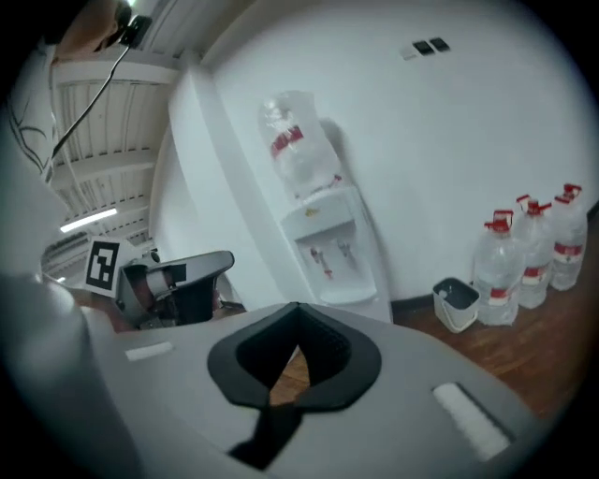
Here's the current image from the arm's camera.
Seen from the camera, of the spot at pixel (289, 215) and the spot at pixel (226, 283) the further one is the spot at pixel (226, 283).
Seen from the camera, of the spot at pixel (390, 210) and the spot at pixel (270, 187) the further one is the spot at pixel (270, 187).
Seen from the camera, of the spot at pixel (315, 255) and the spot at pixel (236, 160) the further one is the spot at pixel (236, 160).
